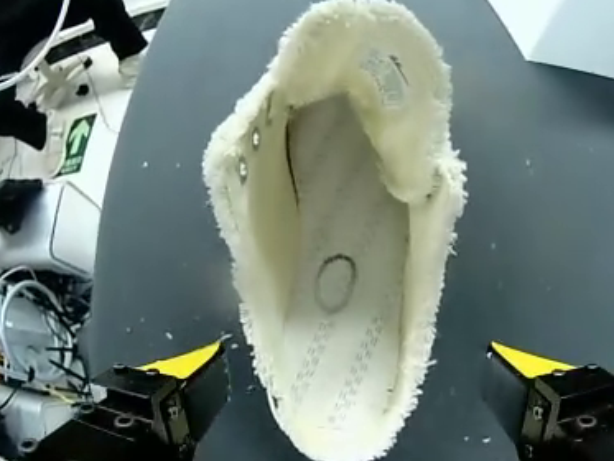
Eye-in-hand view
Can the hand, opened 200 mm, get around the sneaker? Yes or no?
Answer: Yes.
